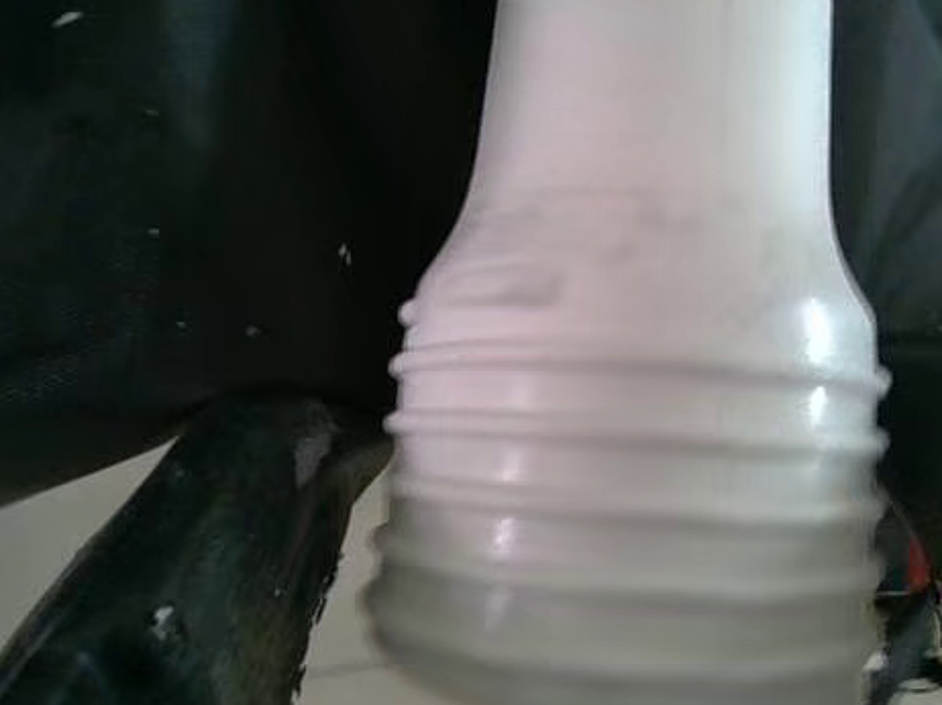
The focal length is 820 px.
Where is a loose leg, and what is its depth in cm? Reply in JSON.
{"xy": [653, 284], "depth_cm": 6.5}
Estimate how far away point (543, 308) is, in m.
0.070
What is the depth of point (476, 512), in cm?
6.5
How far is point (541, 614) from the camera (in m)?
0.064
